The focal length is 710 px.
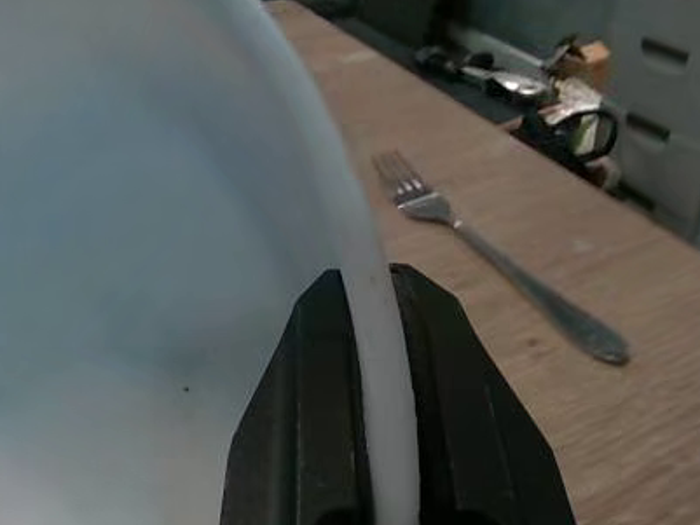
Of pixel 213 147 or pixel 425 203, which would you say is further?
pixel 425 203

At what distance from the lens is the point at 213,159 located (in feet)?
0.37

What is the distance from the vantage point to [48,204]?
135 mm

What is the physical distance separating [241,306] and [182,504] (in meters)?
0.04

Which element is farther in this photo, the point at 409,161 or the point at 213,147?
the point at 409,161

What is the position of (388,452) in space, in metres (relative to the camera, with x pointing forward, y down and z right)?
(0.069, 0.017, 0.003)

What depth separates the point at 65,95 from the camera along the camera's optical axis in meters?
0.12

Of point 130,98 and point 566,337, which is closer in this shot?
point 130,98

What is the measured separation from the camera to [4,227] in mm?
140

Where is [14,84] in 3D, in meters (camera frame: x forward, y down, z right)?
(0.126, -0.033, -0.063)

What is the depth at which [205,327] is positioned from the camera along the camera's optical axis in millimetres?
122

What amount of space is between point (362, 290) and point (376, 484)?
0.02 meters

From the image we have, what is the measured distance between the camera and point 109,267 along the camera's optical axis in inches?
5.21

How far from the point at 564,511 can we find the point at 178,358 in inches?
3.06

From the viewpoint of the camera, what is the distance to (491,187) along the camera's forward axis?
15.69 inches

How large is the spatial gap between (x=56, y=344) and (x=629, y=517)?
0.18 m

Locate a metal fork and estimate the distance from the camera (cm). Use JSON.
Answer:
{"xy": [498, 257], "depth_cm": 34.5}

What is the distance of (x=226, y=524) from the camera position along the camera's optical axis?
0.217ft
